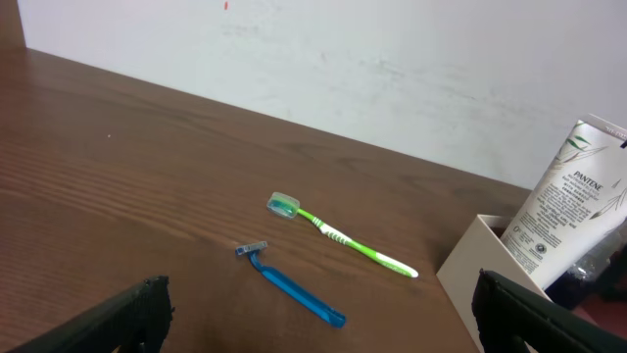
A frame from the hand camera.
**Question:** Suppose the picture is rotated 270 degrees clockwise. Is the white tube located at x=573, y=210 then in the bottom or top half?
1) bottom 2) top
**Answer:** 2

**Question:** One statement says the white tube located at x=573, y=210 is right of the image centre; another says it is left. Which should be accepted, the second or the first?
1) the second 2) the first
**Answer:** 2

